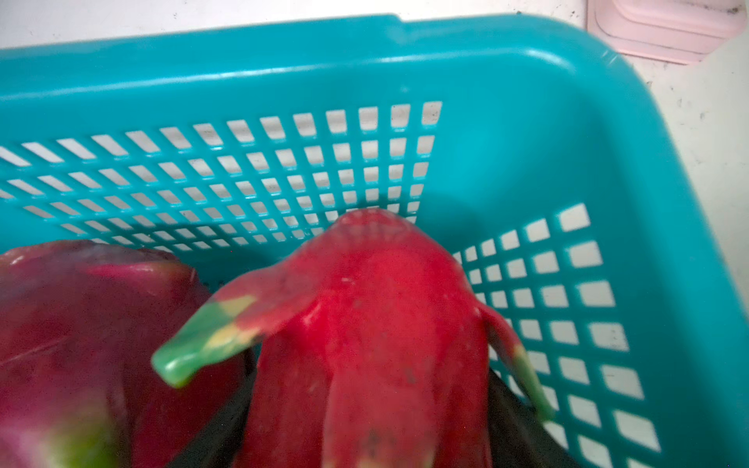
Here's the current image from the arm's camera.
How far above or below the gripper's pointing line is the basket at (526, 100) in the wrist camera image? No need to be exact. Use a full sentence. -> Measured in the wrist cam image, the basket at (526, 100)'s vertical distance from the end effector's aim line is 8 cm up.
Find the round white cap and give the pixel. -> No round white cap in view, so I can't say.
